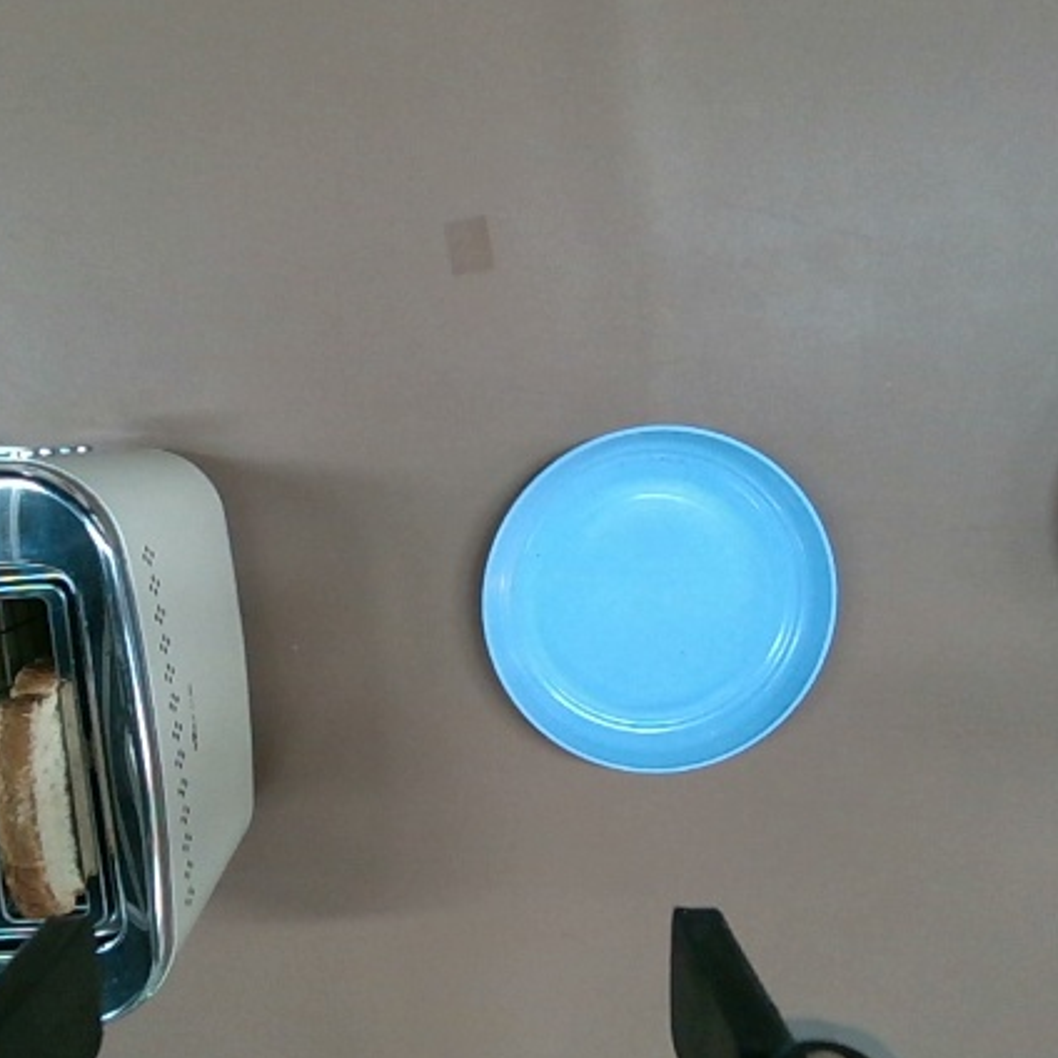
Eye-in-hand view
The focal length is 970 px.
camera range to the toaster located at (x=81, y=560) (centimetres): 38.4
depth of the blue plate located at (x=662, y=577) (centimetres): 55.8
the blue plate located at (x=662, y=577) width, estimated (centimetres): 20.0
